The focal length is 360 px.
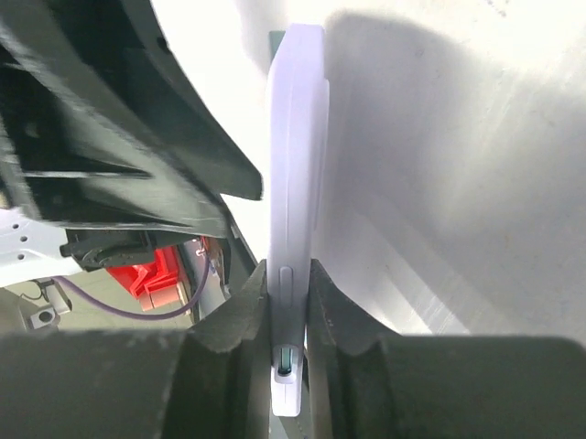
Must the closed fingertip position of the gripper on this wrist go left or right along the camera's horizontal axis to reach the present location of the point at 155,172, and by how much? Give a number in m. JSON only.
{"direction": "left", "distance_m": 0.052}

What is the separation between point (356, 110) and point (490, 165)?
59mm

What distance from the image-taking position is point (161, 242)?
42.6 centimetres

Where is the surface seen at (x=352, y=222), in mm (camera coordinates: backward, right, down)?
(-159, 27, 1)

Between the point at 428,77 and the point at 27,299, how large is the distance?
955 millimetres

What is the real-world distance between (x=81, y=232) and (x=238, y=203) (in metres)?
0.184

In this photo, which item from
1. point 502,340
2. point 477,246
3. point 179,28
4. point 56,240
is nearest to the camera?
point 502,340

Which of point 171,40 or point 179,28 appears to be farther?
point 171,40

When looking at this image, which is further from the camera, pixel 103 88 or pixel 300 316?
pixel 103 88

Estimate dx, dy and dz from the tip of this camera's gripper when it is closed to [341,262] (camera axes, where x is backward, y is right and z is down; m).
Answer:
(-0.029, 0.026, 0.004)

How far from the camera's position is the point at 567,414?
2.8cm

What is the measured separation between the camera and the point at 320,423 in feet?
0.234

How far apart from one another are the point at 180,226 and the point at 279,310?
64 mm

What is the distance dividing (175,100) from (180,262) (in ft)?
2.279

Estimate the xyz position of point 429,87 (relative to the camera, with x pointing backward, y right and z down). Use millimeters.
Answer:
(-104, 41, -39)

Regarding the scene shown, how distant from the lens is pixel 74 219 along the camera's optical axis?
0.472 feet

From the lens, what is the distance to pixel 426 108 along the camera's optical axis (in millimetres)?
108

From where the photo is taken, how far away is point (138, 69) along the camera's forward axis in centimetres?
15.9

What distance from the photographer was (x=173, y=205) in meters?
0.142

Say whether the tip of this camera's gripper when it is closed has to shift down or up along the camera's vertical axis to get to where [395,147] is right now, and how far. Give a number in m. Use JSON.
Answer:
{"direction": "up", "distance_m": 0.043}

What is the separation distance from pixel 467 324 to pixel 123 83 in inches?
6.87

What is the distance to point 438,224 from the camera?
0.377 feet

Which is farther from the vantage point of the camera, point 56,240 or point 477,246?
point 56,240

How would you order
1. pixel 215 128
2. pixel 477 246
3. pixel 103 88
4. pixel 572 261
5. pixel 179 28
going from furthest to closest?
1. pixel 179 28
2. pixel 215 128
3. pixel 103 88
4. pixel 477 246
5. pixel 572 261

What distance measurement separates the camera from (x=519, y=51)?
0.263 ft

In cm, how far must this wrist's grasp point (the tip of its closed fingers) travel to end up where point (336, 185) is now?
4.2

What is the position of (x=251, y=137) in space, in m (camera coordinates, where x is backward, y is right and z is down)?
(-0.242, -0.028, -0.056)
